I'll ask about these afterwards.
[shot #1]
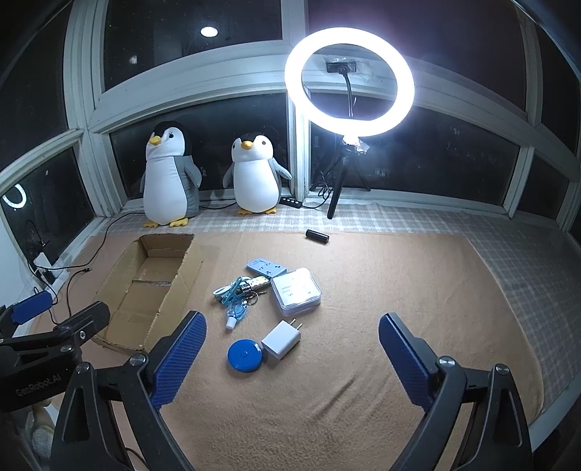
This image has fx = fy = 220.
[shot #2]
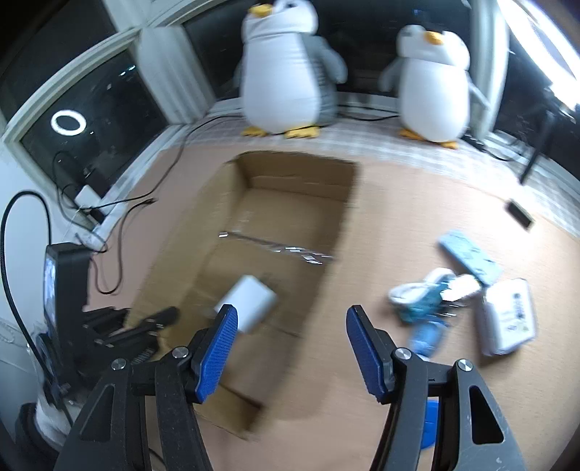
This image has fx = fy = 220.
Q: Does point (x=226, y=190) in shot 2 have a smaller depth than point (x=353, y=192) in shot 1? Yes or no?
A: Yes
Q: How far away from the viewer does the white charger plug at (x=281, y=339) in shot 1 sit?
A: 29.4 centimeters
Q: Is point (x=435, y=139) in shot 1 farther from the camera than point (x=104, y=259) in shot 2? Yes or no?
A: Yes
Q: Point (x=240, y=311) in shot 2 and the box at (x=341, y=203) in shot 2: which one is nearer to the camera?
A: Point (x=240, y=311) in shot 2
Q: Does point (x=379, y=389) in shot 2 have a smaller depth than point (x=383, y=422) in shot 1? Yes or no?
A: Yes
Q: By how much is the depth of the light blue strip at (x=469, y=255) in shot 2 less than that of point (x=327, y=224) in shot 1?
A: 36.5 centimeters
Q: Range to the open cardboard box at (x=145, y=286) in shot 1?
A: 38.9 centimeters
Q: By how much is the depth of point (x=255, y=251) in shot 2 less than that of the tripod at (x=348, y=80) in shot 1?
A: 11.1 centimeters
